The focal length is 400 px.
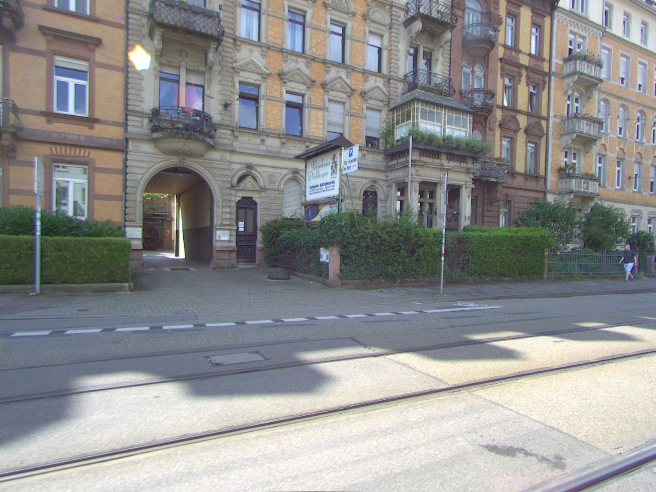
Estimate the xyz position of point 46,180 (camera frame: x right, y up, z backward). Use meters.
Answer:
(-10.06, 2.25, -14.09)

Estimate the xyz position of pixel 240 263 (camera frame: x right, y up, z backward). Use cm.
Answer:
(-383, -72, -1743)

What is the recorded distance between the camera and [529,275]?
17.6 metres

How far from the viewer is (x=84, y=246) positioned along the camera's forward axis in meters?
9.76

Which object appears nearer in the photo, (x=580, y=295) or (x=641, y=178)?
(x=580, y=295)

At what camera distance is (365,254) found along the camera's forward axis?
13497 millimetres

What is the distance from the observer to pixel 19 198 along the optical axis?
44.9 ft

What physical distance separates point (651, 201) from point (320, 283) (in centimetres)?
3480

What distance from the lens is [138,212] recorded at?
15446 millimetres

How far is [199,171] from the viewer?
1663cm

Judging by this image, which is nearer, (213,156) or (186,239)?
(213,156)

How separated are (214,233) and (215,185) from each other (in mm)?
1889

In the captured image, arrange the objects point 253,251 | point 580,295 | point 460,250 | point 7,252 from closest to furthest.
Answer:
1. point 7,252
2. point 580,295
3. point 460,250
4. point 253,251

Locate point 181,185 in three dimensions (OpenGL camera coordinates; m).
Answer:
(-8.97, 3.53, -24.47)

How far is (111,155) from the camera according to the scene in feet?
49.3

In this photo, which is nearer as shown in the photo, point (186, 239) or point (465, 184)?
point (465, 184)

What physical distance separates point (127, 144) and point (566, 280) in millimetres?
18084

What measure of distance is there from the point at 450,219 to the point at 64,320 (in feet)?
66.6

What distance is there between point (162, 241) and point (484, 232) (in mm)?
34609

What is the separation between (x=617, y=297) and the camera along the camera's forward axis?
41.0 feet

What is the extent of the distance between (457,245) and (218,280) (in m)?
8.98

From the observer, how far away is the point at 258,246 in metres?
17.8

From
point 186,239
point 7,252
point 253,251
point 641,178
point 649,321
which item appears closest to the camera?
point 649,321
